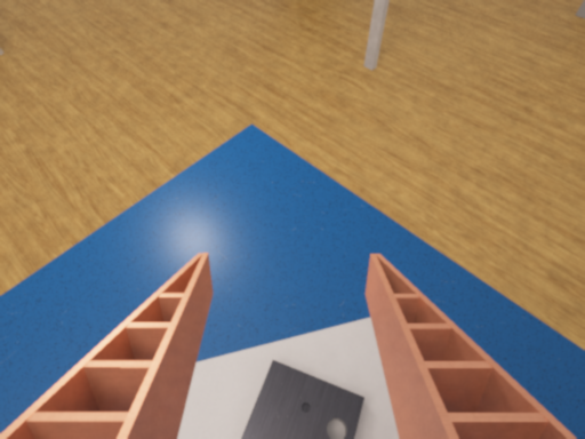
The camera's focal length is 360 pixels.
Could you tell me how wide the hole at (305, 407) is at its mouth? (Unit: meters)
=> 0.009
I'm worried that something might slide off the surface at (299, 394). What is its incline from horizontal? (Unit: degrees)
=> 0
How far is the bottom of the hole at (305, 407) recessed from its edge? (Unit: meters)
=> 0.008
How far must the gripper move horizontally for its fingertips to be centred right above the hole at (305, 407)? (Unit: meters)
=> 0.011
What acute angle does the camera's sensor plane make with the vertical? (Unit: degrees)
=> 56
